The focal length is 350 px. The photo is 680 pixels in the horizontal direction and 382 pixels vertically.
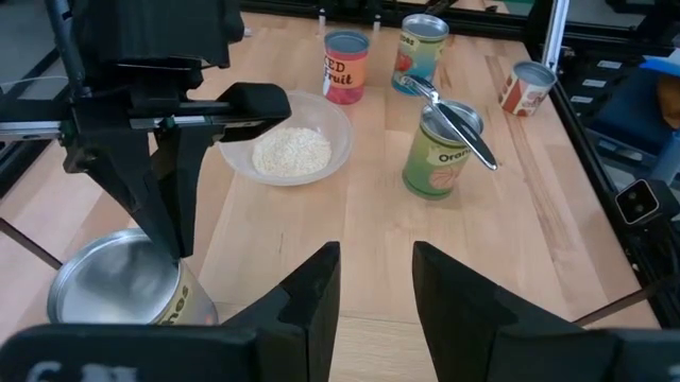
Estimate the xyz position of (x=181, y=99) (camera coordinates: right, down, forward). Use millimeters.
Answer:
(-94, -55, 198)

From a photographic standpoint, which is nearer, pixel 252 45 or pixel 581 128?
pixel 581 128

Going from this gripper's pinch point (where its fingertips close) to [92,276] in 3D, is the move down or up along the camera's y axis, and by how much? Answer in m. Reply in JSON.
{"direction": "down", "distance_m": 0.027}

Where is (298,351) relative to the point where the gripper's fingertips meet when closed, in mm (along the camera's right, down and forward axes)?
(-17, 5, -58)

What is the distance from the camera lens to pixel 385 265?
36.5 centimetres

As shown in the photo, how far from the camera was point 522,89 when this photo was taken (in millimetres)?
511

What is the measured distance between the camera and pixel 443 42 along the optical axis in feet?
1.622

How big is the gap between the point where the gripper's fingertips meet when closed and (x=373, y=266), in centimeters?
26.1

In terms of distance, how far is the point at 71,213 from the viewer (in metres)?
0.376

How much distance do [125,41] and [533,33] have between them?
74.9 cm

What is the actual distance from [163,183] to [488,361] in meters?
0.202

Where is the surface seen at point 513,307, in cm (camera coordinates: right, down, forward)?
(3.2, 2.1, 6.5)

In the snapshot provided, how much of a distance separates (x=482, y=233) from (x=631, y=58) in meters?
0.602

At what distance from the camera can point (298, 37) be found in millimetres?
637

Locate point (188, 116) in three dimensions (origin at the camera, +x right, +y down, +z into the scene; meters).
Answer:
(-0.091, -0.046, 0.202)

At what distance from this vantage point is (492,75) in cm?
60.8

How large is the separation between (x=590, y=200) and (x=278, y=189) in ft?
1.312

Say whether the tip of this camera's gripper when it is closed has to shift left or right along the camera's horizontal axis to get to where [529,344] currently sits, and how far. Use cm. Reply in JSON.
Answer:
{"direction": "right", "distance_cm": 1.7}

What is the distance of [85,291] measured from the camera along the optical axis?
0.189 meters

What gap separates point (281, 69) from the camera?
22.45 inches

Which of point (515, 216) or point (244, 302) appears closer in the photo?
point (244, 302)

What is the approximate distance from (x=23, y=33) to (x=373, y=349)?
3.000 meters

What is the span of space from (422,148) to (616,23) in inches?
26.38

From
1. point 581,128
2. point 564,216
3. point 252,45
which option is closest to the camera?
point 564,216

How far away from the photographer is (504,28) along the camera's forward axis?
2.247ft

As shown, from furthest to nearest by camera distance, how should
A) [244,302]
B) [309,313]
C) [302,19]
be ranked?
[302,19] > [244,302] > [309,313]
